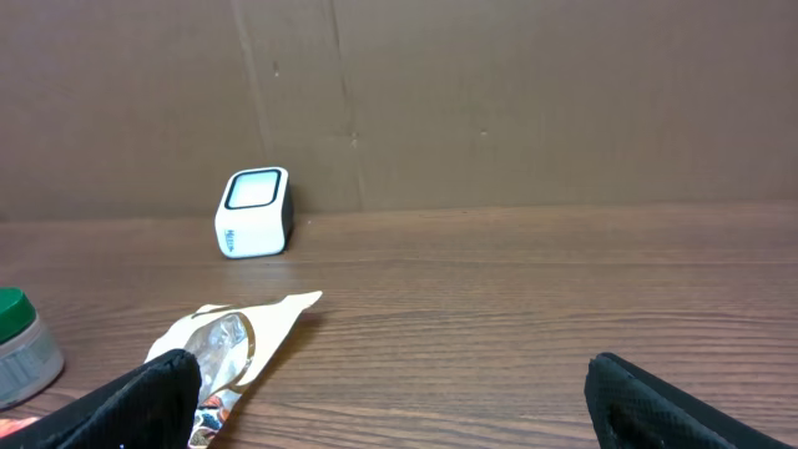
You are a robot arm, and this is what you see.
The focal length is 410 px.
sensor-to-jar at (x=31, y=359) distance ... 341 millimeters
the jar at (x=31, y=359) lateral position vs fingertips ... 310 millimeters left
tool tip to the packet at (x=231, y=336) ... 284 millimeters
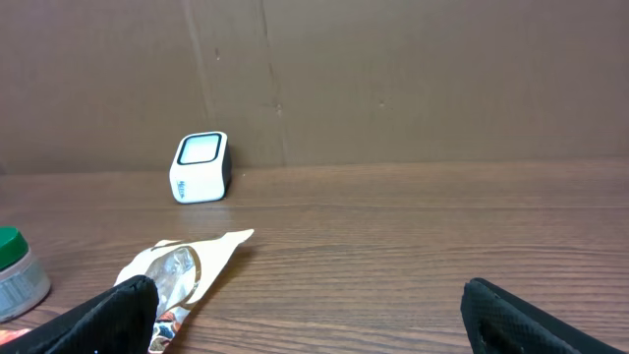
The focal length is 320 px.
sensor-to-jar at (x=25, y=283) distance ... 341 millimeters
the packet at (x=182, y=265) lateral position vs fingertips ... 138 millimeters left
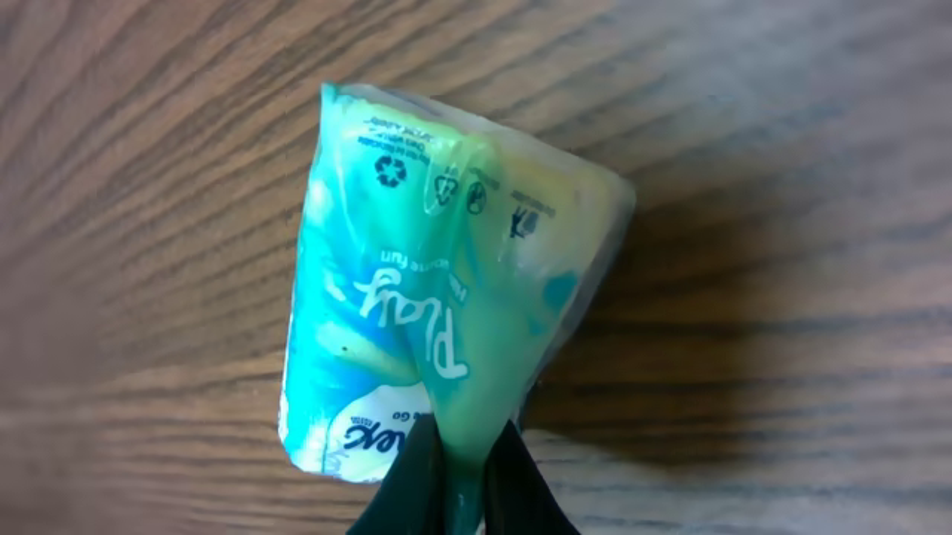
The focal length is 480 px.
sensor-to-teal packet at (x=464, y=223) distance ... 70 millimeters
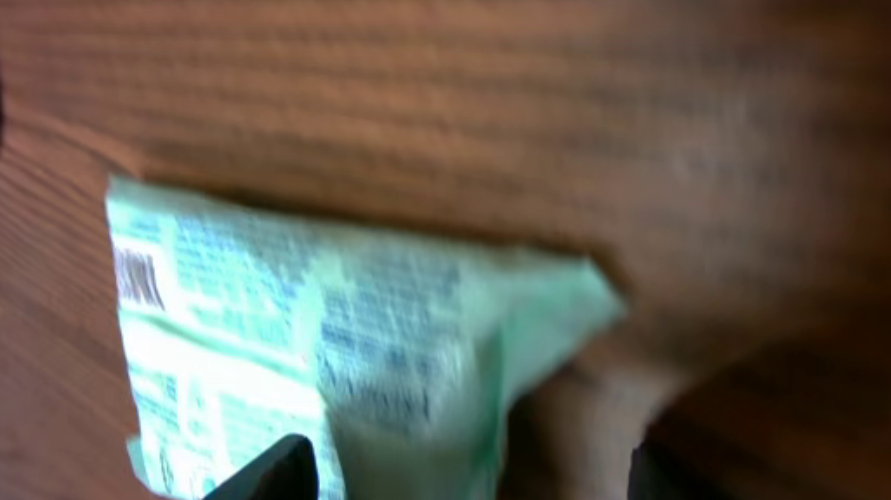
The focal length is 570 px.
sensor-to-teal packet at (x=356, y=337) distance ... 98 millimeters
